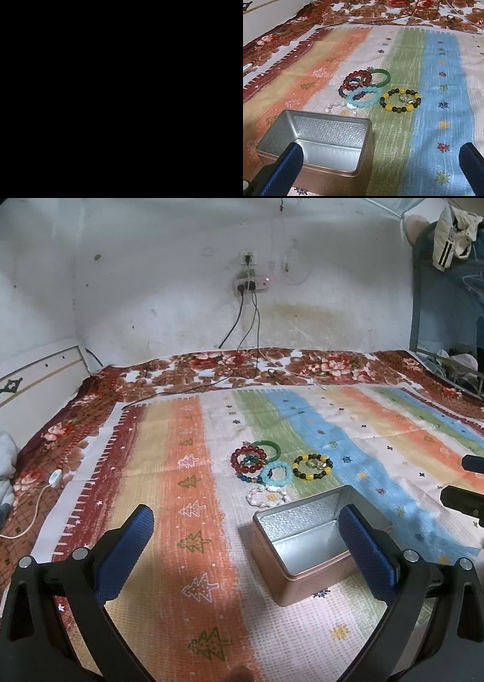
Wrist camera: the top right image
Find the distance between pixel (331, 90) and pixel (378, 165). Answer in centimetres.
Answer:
Straight line: 23 centimetres.
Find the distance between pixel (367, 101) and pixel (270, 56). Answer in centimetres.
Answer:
Straight line: 49 centimetres.
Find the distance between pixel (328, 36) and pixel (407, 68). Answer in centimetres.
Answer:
Straight line: 41 centimetres.
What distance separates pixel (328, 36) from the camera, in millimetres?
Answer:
Close to 761 millimetres.
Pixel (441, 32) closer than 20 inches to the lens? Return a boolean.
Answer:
False
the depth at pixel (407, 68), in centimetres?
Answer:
Roughly 50 centimetres from the viewpoint.
